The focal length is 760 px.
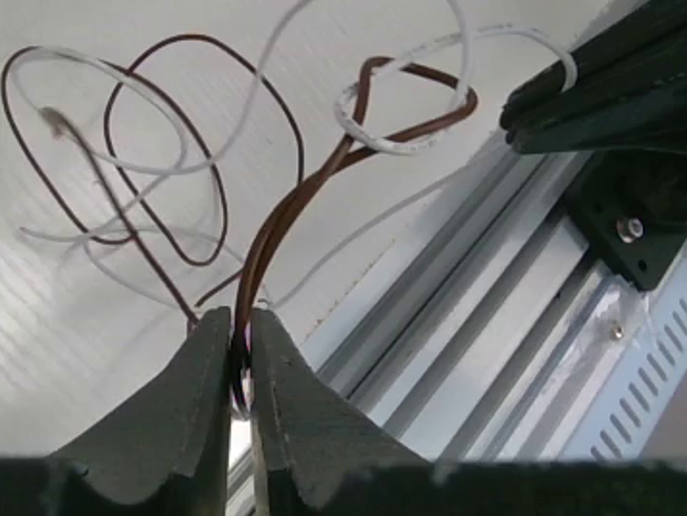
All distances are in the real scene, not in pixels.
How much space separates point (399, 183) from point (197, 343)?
0.244 metres

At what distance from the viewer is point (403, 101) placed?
1.196 ft

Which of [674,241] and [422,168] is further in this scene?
[674,241]

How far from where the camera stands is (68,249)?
266 millimetres

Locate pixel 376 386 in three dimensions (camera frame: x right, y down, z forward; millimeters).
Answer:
(13, 55, 329)

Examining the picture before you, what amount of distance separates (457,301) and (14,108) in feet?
0.695

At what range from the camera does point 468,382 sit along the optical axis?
0.356 metres

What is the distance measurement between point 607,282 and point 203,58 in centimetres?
24.2

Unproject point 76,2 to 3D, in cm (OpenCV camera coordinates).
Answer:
(-10.5, -10.1, 28.4)

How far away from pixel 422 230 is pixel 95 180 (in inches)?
6.05

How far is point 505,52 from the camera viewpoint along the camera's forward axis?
0.408 metres

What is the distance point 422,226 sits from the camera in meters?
0.358

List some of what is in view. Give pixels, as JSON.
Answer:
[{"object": "brown cable", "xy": [262, 247]}]

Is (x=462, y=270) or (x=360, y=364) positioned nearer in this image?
(x=360, y=364)

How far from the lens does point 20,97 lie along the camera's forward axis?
26.6cm

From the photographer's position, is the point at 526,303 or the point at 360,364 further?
the point at 526,303

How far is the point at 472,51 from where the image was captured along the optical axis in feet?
1.263

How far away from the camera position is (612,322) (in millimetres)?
409
